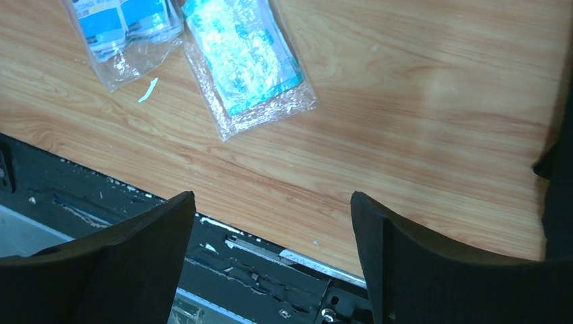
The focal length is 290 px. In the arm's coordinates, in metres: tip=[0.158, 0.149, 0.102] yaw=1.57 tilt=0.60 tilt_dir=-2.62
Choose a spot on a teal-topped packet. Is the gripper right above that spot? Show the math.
Teal-topped packet: at (245, 65)
Spot straight below the gripper: (312, 147)
Gap right in the image ~ -0.050 m
Gap up in the image ~ 0.061 m
Image right, in the arm's axes = (cos(yaw), sin(yaw)) = (cos(1.57), sin(1.57)) = (0.001, 1.000)
Image up, in the arm's axes = (-sin(yaw), cos(yaw)) = (-1.000, 0.001)
Move = gap right * image right + gap up * image up = -0.050 * (0.001, 1.000) + 0.061 * (-1.000, 0.001) = (-0.061, -0.050) m
Target = tip + move = (0.158, 0.149) + (-0.061, -0.050) = (0.097, 0.099) m
Length of the move = sqrt((-0.061)**2 + (-0.050)**2) = 0.079 m
Lined up (within 0.02 m)? 0.079 >= 0.02, so no
